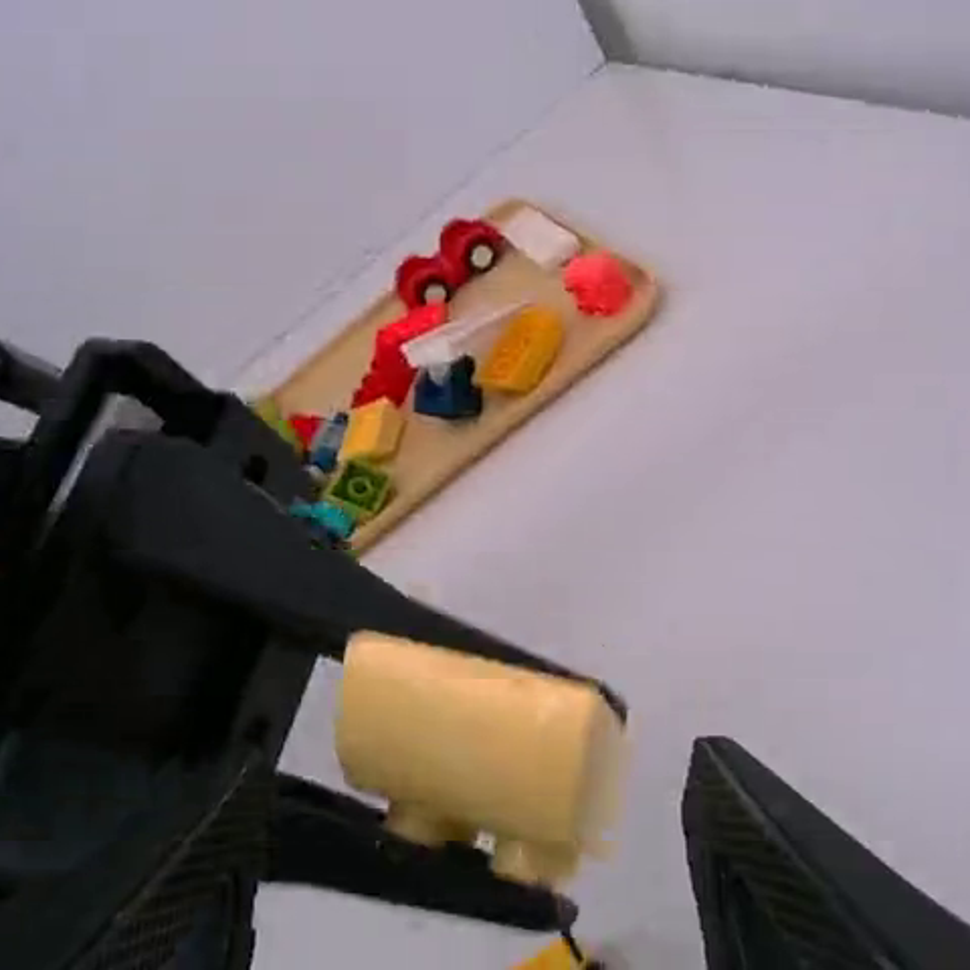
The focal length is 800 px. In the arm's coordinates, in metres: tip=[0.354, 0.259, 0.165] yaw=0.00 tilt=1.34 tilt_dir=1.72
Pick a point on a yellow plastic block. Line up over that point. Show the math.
Yellow plastic block: pixel (524, 352)
Going straight down, the gripper lands at: (481, 784)
Error right in the image ≈ -0.070 m (measured in the arm's xy plane; from this camera angle, the point appears right of the landing spot)
Error up in the image ≈ 0.379 m
Image right, in the arm's axes = (cos(yaw), sin(yaw)) = (cos(0.00), sin(0.00)) = (1.000, 0.000)
Image up, in the arm's axes = (-sin(yaw), cos(yaw)) = (0.000, 1.000)
Move = error right * image right + error up * image up = -0.070 * (1.000, 0.000) + 0.379 * (0.000, 1.000) = (-0.070, 0.379) m
Target = tip + move = (0.354, 0.259) + (-0.070, 0.379) = (0.284, 0.638) m
Distance to move = sqrt((-0.070)^2 + 0.379^2) = 0.385 m
Already lined up (within 0.02 m)? 0.385 >= 0.02, so no
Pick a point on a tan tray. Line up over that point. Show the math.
Tan tray: pixel (439, 449)
Going straight down, the gripper lands at: (481, 784)
Error right in the image ≈ -0.148 m
Error up in the image ≈ 0.358 m
Image right, in the arm's axes = (cos(yaw), sin(yaw)) = (cos(0.00), sin(0.00)) = (1.000, 0.000)
Image up, in the arm's axes = (-sin(yaw), cos(yaw)) = (0.000, 1.000)
Move = error right * image right + error up * image up = -0.148 * (1.000, 0.000) + 0.358 * (0.000, 1.000) = (-0.148, 0.358) m
Target = tip + move = (0.354, 0.259) + (-0.148, 0.358) = (0.206, 0.617) m
Distance to move = sqrt((-0.148)^2 + 0.358^2) = 0.387 m
Already lined up (within 0.02 m)? 0.387 >= 0.02, so no
